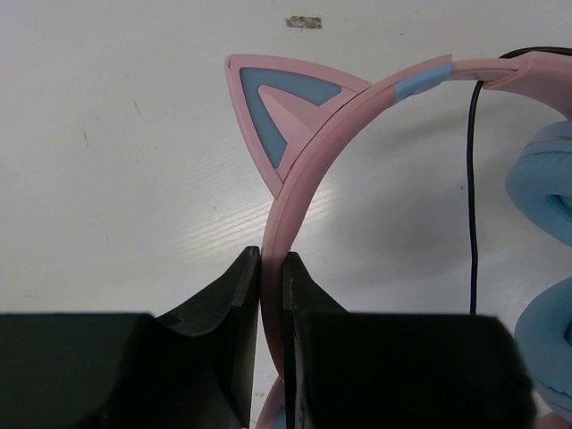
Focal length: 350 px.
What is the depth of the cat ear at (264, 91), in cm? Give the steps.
True span ≈ 4.5 cm
Edges: (227, 60), (315, 134)
Span in pixels = √((315 - 227)² + (134 - 60)²) = 115 px
Distance from the camera = focal length × true span / span in pixels = 350 × 4.5 / 115 = 13.7 cm
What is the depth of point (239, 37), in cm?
31.3
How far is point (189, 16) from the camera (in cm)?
32.1
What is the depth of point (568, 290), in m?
0.161
